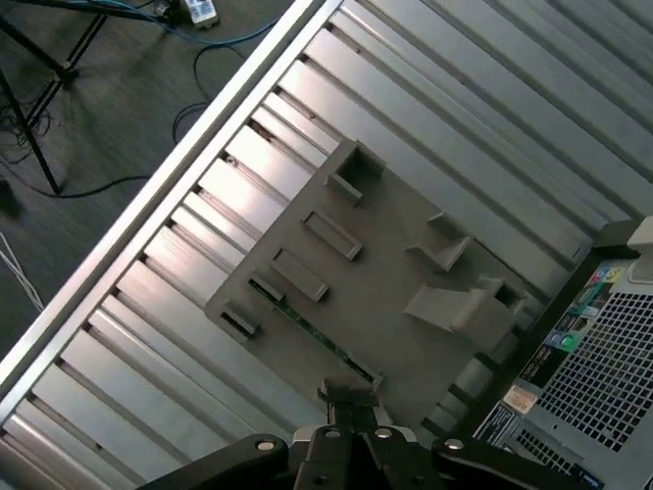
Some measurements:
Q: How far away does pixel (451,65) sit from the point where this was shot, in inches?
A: Close to 15.1 in.
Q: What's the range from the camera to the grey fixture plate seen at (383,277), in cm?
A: I'd say 36.5 cm.
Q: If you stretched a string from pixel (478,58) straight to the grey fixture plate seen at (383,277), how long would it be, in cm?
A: 22.9 cm or so.
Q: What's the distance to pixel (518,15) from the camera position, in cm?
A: It's 38.6 cm away.
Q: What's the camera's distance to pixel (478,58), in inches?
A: Roughly 15.1 in from the viewpoint.
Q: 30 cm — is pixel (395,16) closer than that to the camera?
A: no
